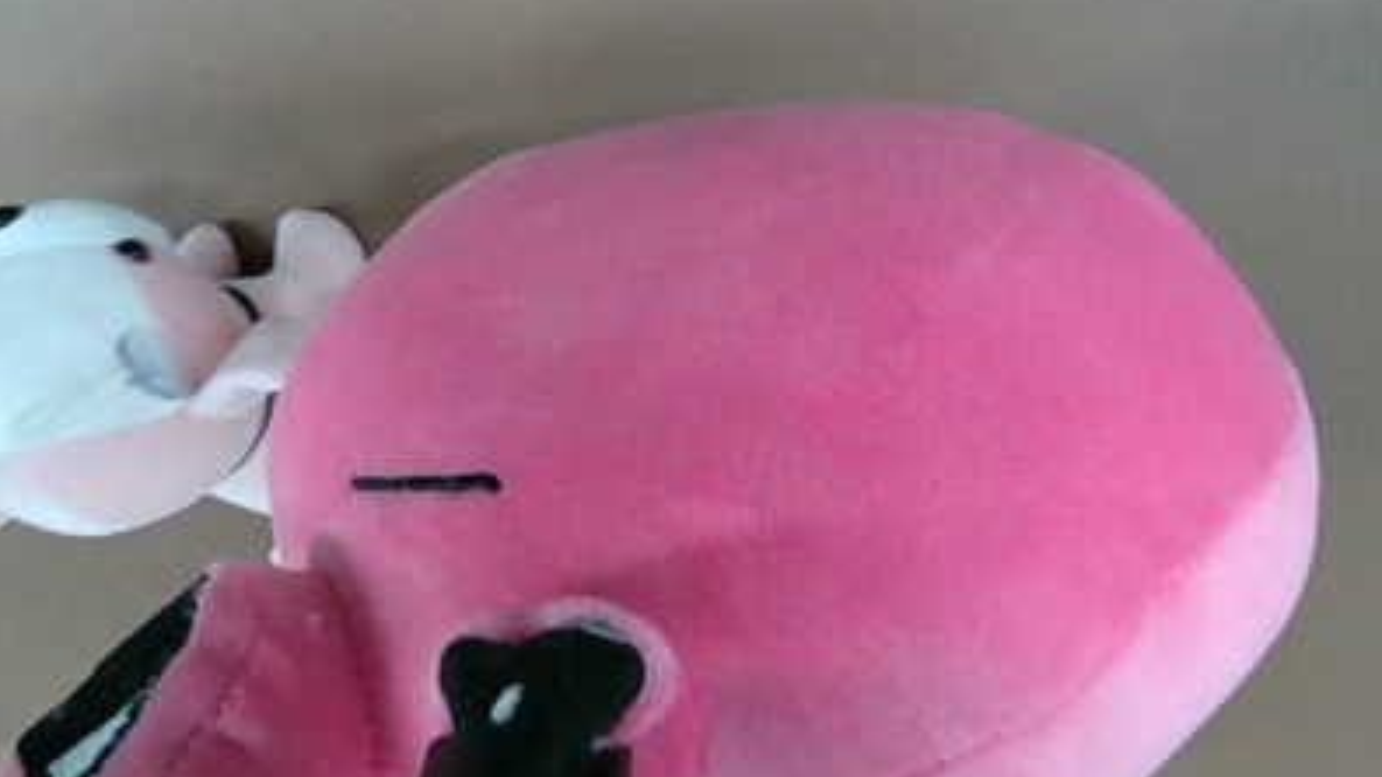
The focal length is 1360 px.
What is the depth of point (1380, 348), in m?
0.469
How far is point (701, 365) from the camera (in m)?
0.190
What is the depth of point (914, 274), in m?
0.197
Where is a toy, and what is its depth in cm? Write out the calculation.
Location: (106, 372)
Edge pixels: (120, 530), (134, 215)
Span in pixels = √((134 − 120)² + (530 − 215)²) = 315 px
True span ≈ 10.5 cm
Depth = focal length × true span ÷ span in pixels = 1360 × 10.5 ÷ 315 = 45.3 cm
